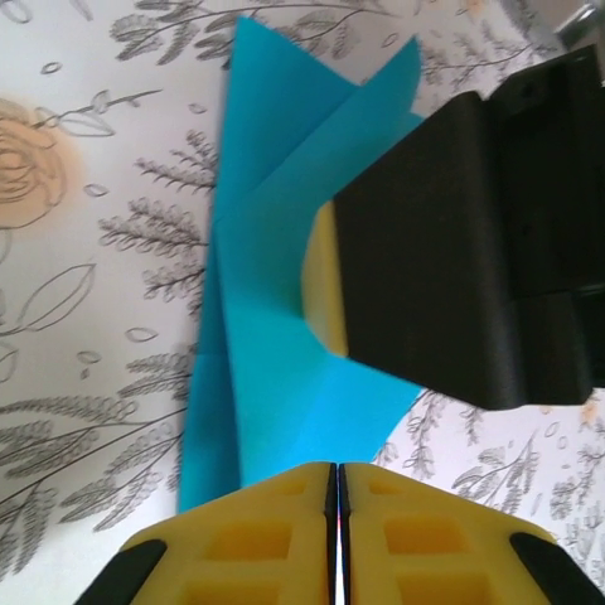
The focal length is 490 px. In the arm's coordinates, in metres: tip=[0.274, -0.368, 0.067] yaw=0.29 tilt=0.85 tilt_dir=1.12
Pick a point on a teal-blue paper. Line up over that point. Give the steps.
Teal-blue paper: pixel (279, 403)
Where the gripper would land: (229, 451)
Gap right in the image: about 0.015 m
Gap up in the image: about 0.011 m
Image right, in the arm's axes = (cos(yaw), sin(yaw)) = (cos(0.29), sin(0.29)) = (0.958, 0.286)
Image up, in the arm's axes = (-sin(yaw), cos(yaw)) = (-0.286, 0.958)
Move = gap right * image right + gap up * image up = 0.015 * (0.958, 0.286) + 0.011 * (-0.286, 0.958) = (0.011, 0.015) m
Target = tip + move = (0.274, -0.368) + (0.011, 0.015) = (0.285, -0.353) m
Distance to move = sqrt(0.011^2 + 0.015^2) = 0.019 m
Lined up before the move (within 0.02 m)? 0.019 < 0.02, so yes
